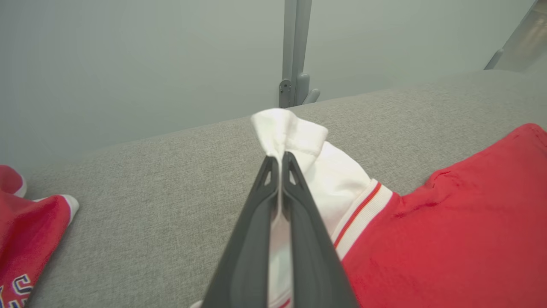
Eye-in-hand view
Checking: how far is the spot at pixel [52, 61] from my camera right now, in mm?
374 mm.
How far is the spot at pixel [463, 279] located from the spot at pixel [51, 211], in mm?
316 mm.
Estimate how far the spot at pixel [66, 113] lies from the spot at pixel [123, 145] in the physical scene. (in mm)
350 mm.
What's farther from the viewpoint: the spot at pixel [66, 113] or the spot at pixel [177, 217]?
The spot at pixel [66, 113].
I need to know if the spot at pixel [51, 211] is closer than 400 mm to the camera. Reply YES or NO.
YES.
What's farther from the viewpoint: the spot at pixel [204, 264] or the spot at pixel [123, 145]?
The spot at pixel [123, 145].
